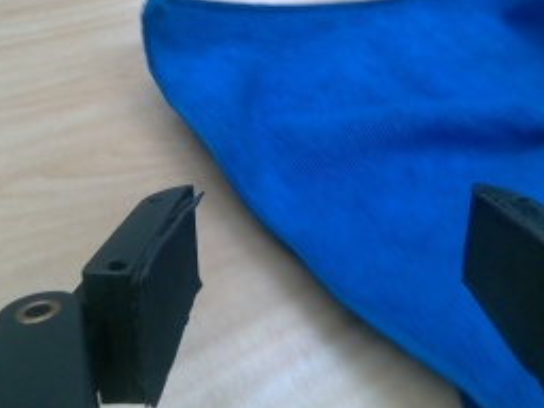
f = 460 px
Report the depth value at the surface at (385,194).
Options: 14 inches | 8 inches
=> 8 inches
Depth estimate for the cloth at (428,117), please.
Options: 5 inches | 9 inches | 15 inches | 24 inches
=> 9 inches
What distance separates the surface at (542,213) from the camera?
Options: 3 inches | 2 inches
=> 3 inches
depth of the surface at (447,179)
Options: 16 inches | 4 inches | 8 inches
=> 8 inches
How far into the scene is the surface at (434,113), counting from the camera?
Options: 19 inches | 9 inches
=> 9 inches
Report the depth value at the surface at (330,241).
Options: 8 inches | 4 inches
=> 8 inches
Does the surface at (302,109) sit beyond the 3.9 inches mark from the camera?
Options: Yes | No
=> Yes
